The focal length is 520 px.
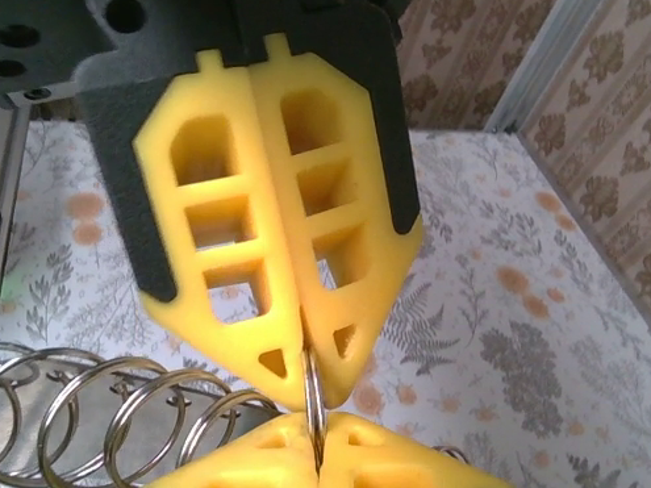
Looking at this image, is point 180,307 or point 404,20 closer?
point 180,307

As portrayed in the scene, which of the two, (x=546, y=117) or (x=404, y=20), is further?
(x=546, y=117)

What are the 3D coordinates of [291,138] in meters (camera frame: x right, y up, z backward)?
(-0.006, 0.019, -0.094)

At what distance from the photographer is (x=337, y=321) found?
9.1 cm

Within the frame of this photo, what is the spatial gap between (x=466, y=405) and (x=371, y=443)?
1.498ft

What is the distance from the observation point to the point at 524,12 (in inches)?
29.42

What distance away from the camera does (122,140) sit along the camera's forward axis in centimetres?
7.6

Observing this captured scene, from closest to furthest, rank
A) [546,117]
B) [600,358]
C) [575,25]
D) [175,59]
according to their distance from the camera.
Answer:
1. [175,59]
2. [600,358]
3. [575,25]
4. [546,117]

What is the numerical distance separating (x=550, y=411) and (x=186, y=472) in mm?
527

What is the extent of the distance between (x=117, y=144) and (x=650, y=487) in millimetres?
586

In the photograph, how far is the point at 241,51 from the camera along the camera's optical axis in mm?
81

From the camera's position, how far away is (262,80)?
0.267 feet

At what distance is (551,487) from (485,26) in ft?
1.998

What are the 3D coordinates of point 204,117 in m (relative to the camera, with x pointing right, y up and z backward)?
(-0.019, 0.020, -0.079)

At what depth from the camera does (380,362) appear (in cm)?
50.6

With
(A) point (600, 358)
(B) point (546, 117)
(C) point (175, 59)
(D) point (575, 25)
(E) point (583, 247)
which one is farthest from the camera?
(B) point (546, 117)

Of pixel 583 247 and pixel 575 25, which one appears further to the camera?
pixel 575 25

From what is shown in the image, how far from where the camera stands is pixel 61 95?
11.3 centimetres

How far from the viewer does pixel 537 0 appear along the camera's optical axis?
73.7 cm

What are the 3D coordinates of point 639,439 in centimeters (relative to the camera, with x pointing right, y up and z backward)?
(31.5, -19.7, -51.9)

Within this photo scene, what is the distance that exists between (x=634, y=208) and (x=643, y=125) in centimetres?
10.8

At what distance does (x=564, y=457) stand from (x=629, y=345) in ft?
0.617

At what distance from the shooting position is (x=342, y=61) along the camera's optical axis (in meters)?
0.085
